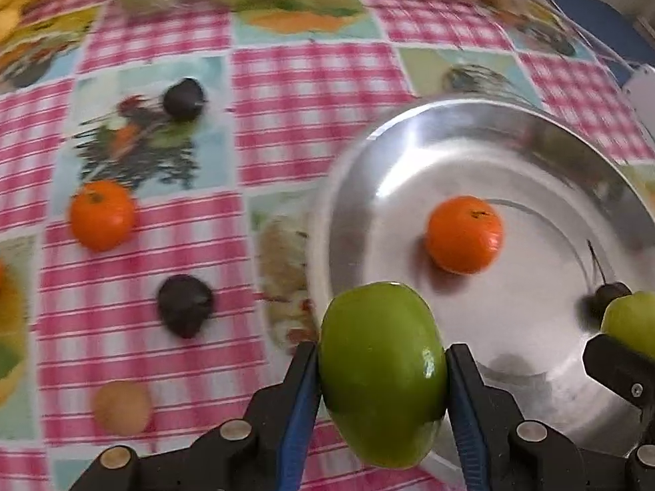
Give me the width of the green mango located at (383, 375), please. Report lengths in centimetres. Looks like 3.4 centimetres.
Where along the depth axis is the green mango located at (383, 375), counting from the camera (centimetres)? The green mango located at (383, 375) sits about 9.9 centimetres away.
